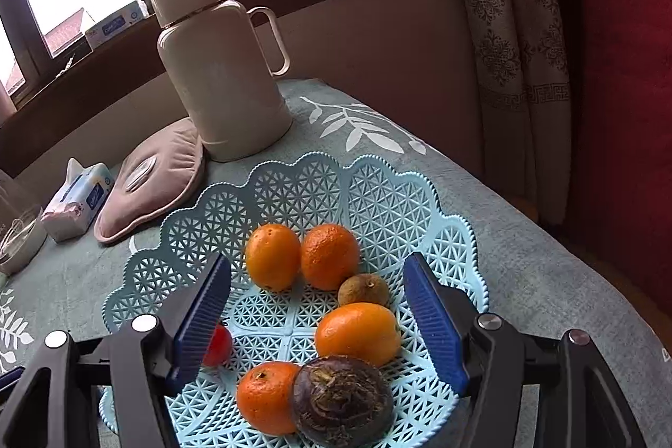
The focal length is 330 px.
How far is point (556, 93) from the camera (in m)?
0.645
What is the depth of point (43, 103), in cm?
48.3
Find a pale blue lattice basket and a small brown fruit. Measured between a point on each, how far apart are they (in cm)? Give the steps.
Pale blue lattice basket: at (371, 195), depth ≈ 20.6 cm
Small brown fruit: at (363, 290), depth ≈ 16.5 cm
Offset across the image ≈ 5.0 cm
Depth offset = 20.6 − 16.5 = 4.1 cm
Total distance = √(offset across the image² + depth offset²) = √(5.0² + 4.1²) = 6.5 cm
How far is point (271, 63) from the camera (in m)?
0.619
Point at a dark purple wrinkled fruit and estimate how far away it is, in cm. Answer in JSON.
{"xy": [342, 401], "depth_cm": 10.1}
